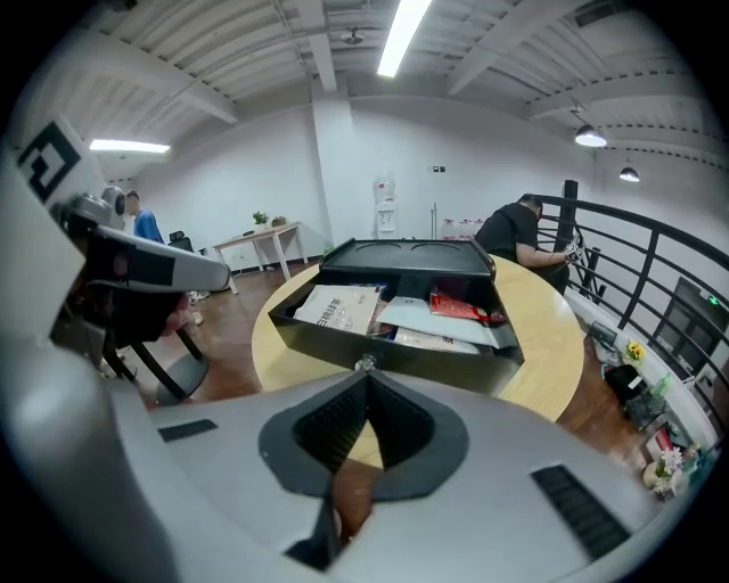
Which is nearer to us in this shot, point (x=245, y=197) or the drawer at (x=393, y=325)?
drawer at (x=393, y=325)
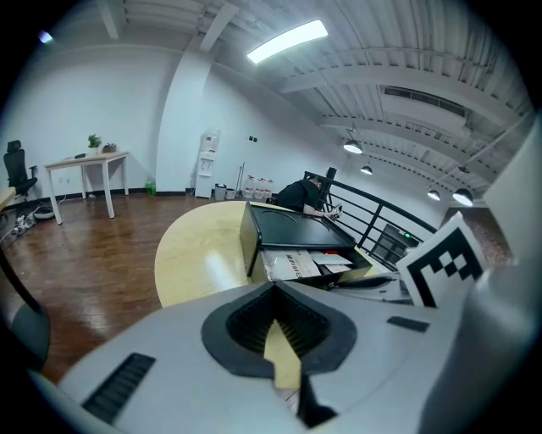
Which is nearer to us in this shot, point (x=291, y=228) or point (x=345, y=120)?
point (x=291, y=228)
